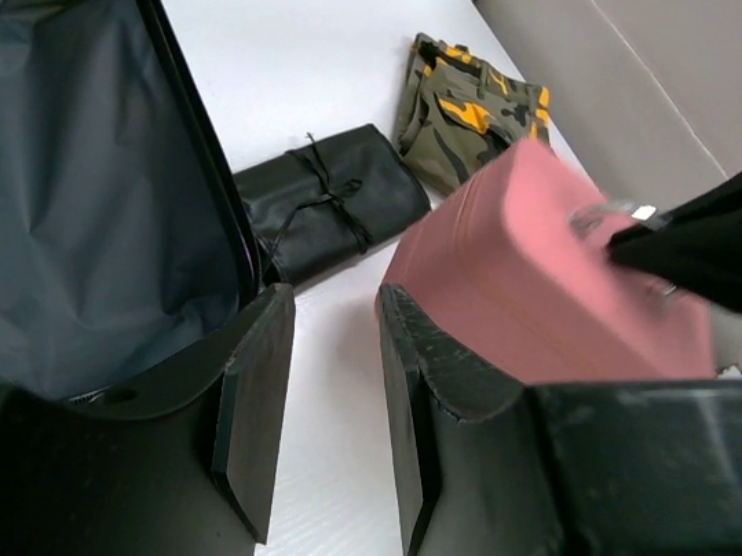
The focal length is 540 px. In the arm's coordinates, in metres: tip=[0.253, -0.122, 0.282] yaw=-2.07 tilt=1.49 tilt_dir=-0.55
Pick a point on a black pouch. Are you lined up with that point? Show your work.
Black pouch: pixel (331, 198)
Where the gripper would land if lowered straight down: (150, 462)
Error right in the picture ~ 0.118 m
Error up in the picture ~ 0.245 m
Picture right, in the arm's axes = (cos(yaw), sin(yaw)) = (cos(-2.07), sin(-2.07)) = (-0.479, -0.878)
Picture up, in the arm's axes = (-sin(yaw), cos(yaw)) = (0.878, -0.479)
Move = error right * picture right + error up * picture up = 0.118 * (-0.479, -0.878) + 0.245 * (0.878, -0.479) = (0.159, -0.221) m
Goal = tip + move = (0.253, -0.122) + (0.159, -0.221) = (0.412, -0.343) m
Distance to move = sqrt(0.159**2 + (-0.221)**2) = 0.272 m
Lined up (within 0.02 m)? 0.272 >= 0.02, so no
